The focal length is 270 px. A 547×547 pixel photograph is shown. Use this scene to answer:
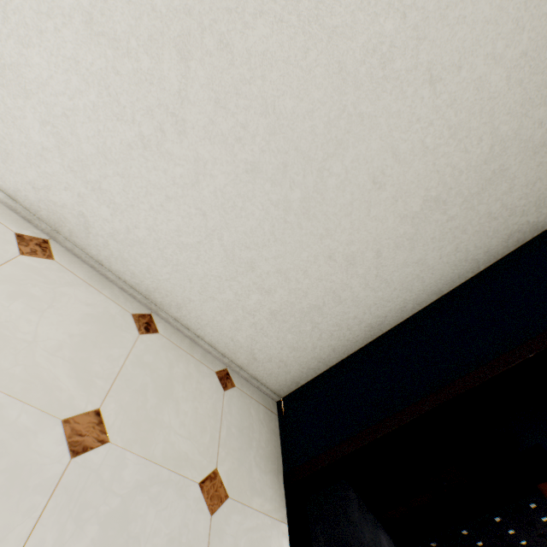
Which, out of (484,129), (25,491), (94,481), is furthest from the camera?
(484,129)

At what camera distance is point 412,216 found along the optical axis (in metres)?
1.79

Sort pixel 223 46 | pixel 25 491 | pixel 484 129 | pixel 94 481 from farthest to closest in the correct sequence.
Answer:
pixel 484 129
pixel 223 46
pixel 94 481
pixel 25 491

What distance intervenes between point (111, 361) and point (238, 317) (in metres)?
0.86

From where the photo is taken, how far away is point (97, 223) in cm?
166

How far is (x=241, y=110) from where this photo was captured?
1.45 meters

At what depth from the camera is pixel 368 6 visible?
1292 millimetres

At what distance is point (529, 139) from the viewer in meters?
1.62

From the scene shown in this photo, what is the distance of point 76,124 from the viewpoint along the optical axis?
1422mm

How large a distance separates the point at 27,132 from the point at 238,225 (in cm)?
118

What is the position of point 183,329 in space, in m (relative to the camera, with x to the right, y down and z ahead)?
(-0.68, 0.42, 2.06)

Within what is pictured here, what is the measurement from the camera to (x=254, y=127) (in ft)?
4.89

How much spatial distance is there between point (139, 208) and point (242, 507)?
1.83 meters

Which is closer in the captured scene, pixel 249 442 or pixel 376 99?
pixel 376 99

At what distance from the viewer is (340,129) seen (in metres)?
1.53

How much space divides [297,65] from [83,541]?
2.18 m

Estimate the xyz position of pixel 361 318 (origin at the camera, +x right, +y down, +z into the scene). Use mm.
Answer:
(696, 353, 2152)

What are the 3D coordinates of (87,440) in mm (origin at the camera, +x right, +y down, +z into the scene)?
(-791, 711, 1164)

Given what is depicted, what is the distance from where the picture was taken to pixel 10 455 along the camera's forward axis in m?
0.96

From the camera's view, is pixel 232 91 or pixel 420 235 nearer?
pixel 232 91

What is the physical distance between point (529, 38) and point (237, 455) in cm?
285

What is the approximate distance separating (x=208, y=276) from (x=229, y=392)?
3.00 ft

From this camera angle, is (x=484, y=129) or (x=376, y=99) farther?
(x=484, y=129)
